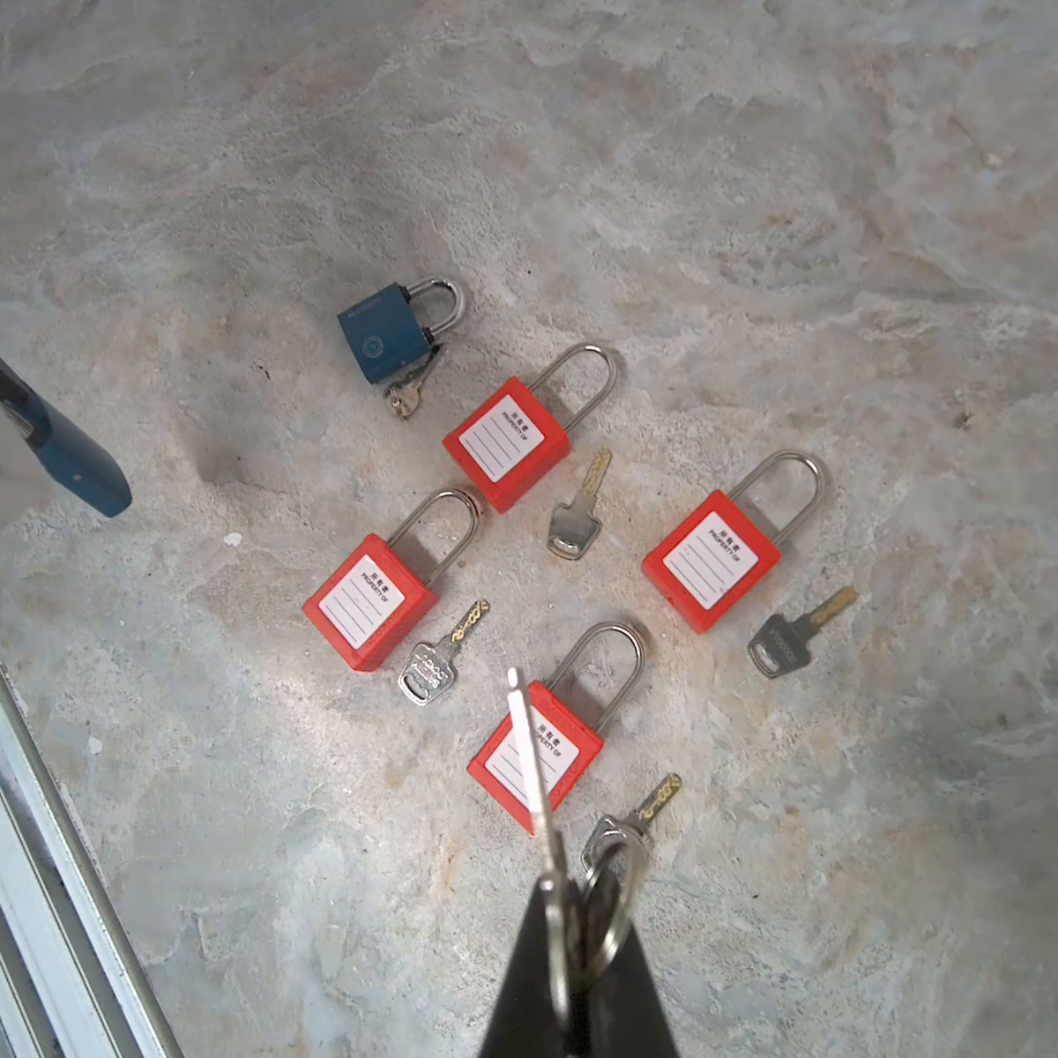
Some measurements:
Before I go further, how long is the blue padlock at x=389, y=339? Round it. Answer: 6 centimetres
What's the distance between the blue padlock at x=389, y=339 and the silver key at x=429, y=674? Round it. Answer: 15 centimetres
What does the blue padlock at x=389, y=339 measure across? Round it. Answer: 4 centimetres
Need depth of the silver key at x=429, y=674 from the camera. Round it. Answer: 27 centimetres
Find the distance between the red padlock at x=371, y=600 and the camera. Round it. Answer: 26 centimetres
